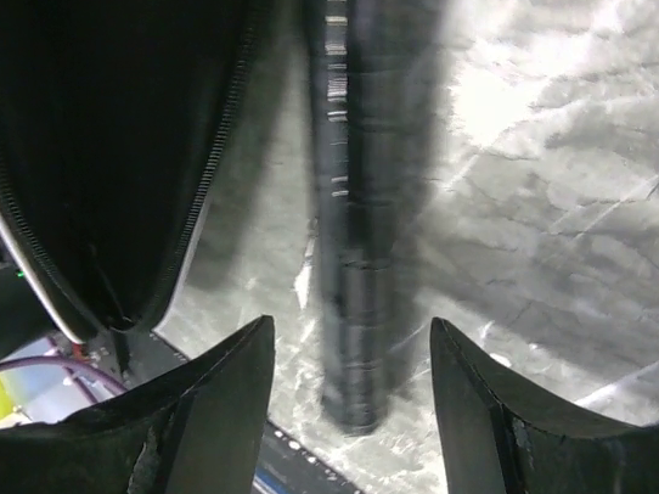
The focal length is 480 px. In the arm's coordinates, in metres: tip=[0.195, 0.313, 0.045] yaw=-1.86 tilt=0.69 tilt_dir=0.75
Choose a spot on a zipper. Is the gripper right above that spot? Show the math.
Zipper: pixel (263, 0)
Spot straight below the gripper: (406, 282)
Gap right in the image ≈ -0.054 m
Gap up in the image ≈ 0.088 m
Image right, in the arm's axes = (cos(yaw), sin(yaw)) = (cos(-1.86), sin(-1.86)) = (-0.285, -0.958)
Image up, in the arm's axes = (-sin(yaw), cos(yaw)) = (0.958, -0.285)
Move = gap right × image right + gap up × image up = -0.054 × (-0.285, -0.958) + 0.088 × (0.958, -0.285) = (0.100, 0.027) m
Goal = tip + move = (0.195, 0.313) + (0.100, 0.027) = (0.295, 0.340) m
Distance to move = √(0.100² + 0.027²) = 0.104 m
Lined up (within 0.02 m)? 0.104 ≥ 0.02, so no
